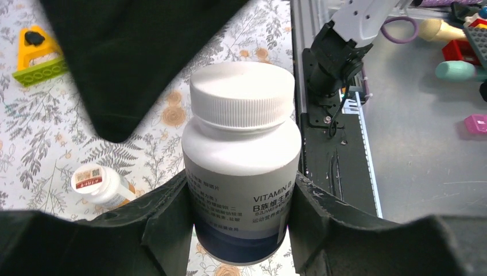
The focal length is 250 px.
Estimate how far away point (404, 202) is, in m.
0.434
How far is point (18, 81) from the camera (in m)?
0.466
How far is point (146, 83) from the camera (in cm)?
7.6
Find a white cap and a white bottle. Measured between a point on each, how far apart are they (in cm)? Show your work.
White cap: at (242, 90), depth ≈ 8.1 cm
White bottle: at (242, 135), depth ≈ 8.3 cm
Gap across the image ≈ 1.5 cm
Depth gap = 8.3 − 8.1 = 0.2 cm
Distance = √(gap across the image² + depth gap²) = √(1.5² + 0.2²) = 1.5 cm
